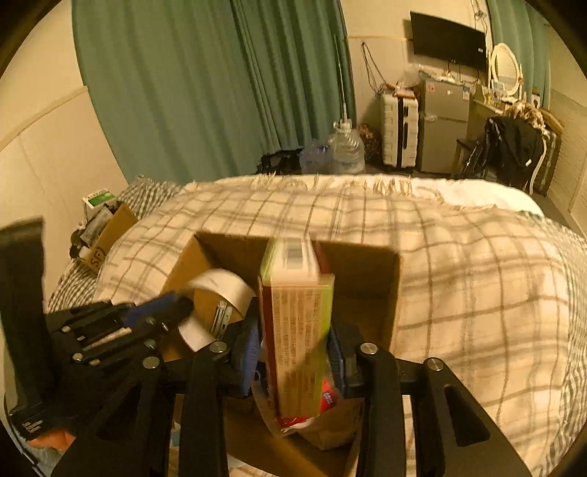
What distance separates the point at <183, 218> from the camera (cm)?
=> 41.6 cm
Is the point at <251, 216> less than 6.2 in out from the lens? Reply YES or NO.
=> NO
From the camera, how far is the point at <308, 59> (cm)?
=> 150.3 cm
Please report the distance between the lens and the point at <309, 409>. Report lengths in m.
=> 0.106 m
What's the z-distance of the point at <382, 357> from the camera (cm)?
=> 6.9 cm
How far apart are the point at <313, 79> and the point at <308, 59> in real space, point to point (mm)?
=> 199 mm
